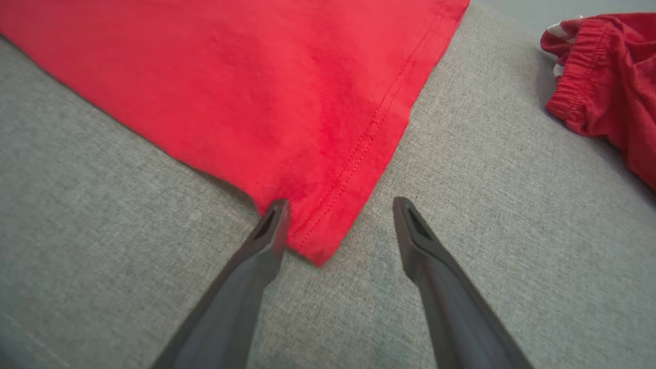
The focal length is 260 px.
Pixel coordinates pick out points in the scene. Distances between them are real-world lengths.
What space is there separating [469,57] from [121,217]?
0.231 meters

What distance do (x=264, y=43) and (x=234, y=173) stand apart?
8.0 centimetres

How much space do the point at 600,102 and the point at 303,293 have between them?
0.717ft

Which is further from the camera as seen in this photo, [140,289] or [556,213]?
[556,213]

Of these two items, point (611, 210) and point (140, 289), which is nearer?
point (140, 289)

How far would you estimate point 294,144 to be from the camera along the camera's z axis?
12.0 cm

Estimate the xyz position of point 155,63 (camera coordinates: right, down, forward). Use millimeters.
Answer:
(-86, -61, 127)

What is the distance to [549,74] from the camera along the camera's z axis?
0.689 feet

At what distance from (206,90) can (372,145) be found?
86 millimetres

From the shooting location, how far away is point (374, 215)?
11.7cm

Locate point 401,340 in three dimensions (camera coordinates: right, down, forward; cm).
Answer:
(2.8, 6.0, 9.8)

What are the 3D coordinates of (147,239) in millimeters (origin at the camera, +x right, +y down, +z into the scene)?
(-69, 21, 98)

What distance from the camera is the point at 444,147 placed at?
140 millimetres

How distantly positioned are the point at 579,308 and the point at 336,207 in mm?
125

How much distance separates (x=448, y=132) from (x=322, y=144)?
7.4cm

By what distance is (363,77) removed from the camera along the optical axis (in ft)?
0.472

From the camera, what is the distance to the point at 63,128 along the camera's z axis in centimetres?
11.0

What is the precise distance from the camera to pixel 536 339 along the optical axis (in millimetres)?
106

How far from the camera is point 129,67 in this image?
0.407 ft

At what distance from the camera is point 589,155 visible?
166 millimetres
